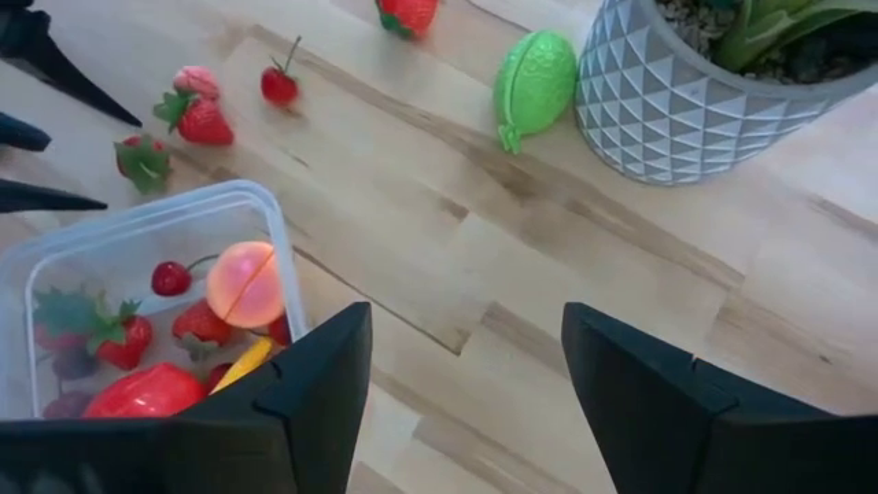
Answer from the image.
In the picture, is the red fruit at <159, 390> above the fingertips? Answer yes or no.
No
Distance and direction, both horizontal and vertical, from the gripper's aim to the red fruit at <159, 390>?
Left: 167 mm, then down: 108 mm
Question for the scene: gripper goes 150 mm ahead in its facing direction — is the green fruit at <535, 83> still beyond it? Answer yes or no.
Yes
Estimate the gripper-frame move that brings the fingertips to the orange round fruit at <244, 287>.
Left: 123 mm, then down: 58 mm, then forward: 137 mm
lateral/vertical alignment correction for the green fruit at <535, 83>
Right: 53 mm, then up: 54 mm
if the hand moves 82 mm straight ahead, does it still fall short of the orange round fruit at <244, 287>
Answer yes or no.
Yes
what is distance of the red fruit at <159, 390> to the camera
249 mm
